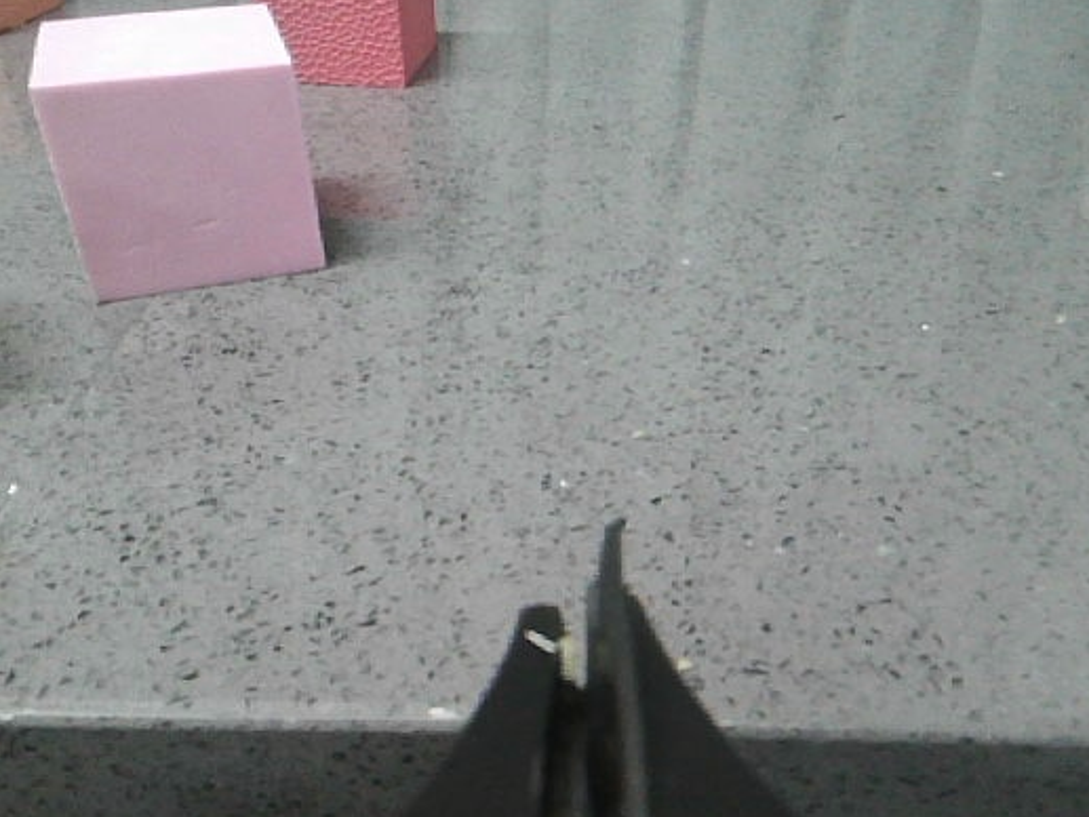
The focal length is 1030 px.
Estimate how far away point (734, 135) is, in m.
0.391
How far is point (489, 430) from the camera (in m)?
0.237
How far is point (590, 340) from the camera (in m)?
0.270
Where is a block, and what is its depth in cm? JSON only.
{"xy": [171, 125], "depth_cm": 26.5}
